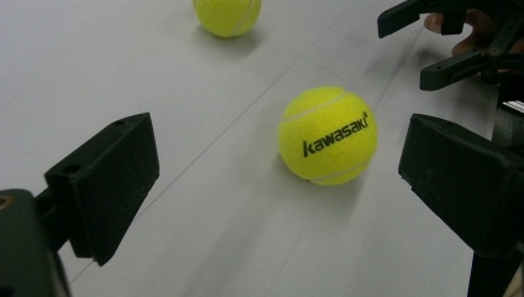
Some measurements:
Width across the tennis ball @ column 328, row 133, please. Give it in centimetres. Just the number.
6.1
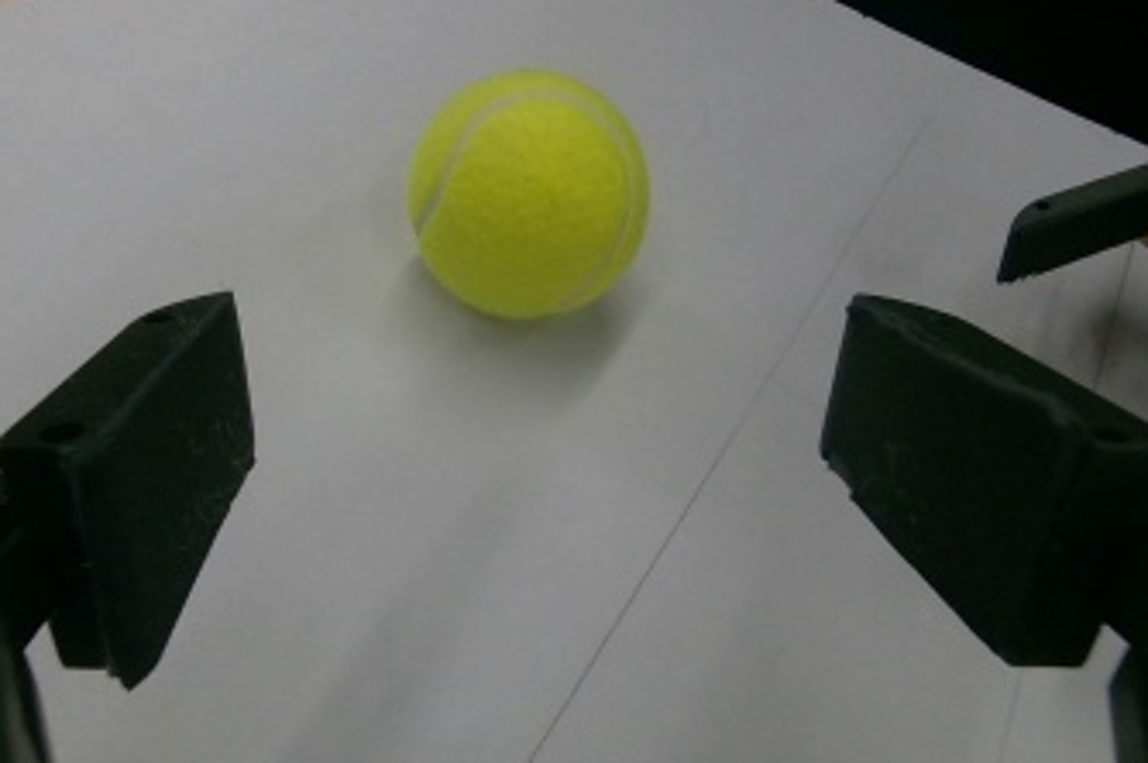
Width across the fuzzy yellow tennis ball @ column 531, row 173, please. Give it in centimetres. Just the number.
6.2
